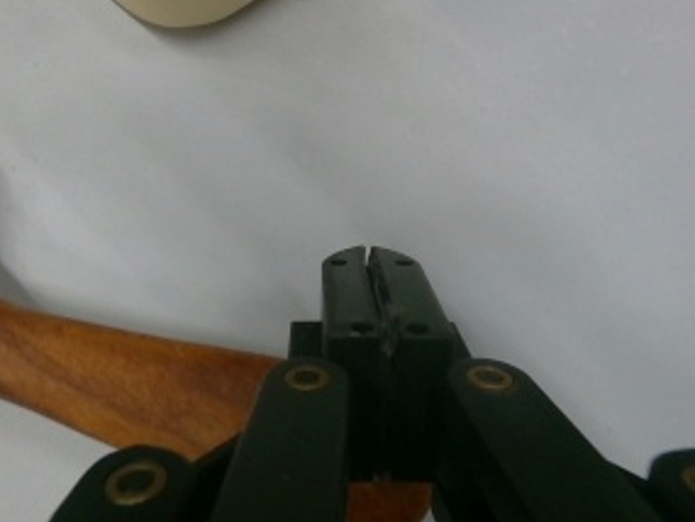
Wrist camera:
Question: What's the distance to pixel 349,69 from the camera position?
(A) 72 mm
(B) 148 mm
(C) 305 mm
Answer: B

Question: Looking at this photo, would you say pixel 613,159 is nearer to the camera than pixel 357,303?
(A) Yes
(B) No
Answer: B

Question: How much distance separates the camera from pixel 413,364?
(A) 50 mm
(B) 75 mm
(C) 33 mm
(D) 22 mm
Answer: B

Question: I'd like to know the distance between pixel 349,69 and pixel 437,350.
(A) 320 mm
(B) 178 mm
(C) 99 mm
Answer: C

